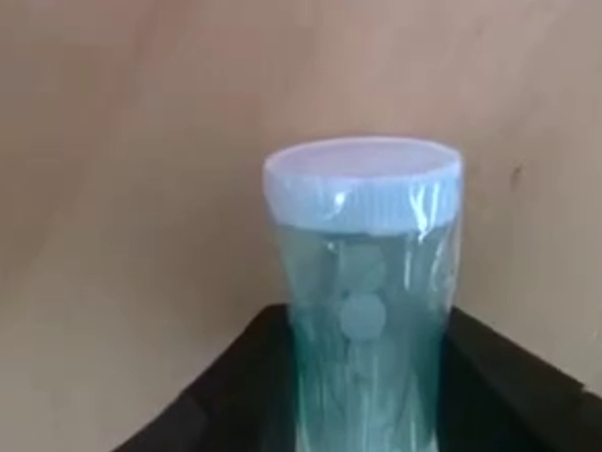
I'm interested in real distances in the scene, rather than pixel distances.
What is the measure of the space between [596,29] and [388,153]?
38 mm

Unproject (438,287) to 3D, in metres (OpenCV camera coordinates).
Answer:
(0.020, 0.009, 0.098)

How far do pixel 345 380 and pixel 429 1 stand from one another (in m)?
0.057

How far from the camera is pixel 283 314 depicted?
104 millimetres

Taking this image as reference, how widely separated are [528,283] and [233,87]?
5.7 cm

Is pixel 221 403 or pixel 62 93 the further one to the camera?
pixel 62 93

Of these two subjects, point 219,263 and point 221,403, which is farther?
point 219,263

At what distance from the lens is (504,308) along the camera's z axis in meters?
0.110

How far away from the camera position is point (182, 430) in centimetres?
6.6

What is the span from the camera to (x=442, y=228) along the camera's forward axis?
0.095m

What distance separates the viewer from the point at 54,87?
94mm

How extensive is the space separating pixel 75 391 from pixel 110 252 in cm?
2.4

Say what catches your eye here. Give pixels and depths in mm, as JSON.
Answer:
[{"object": "teal bottle", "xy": [361, 341], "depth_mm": 97}]

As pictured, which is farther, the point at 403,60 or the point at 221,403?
the point at 403,60

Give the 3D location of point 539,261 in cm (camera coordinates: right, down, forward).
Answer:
(3.9, 0.6, 10.9)

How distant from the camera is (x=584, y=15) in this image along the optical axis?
100 mm

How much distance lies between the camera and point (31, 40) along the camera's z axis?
93mm

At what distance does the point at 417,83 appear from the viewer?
100 mm
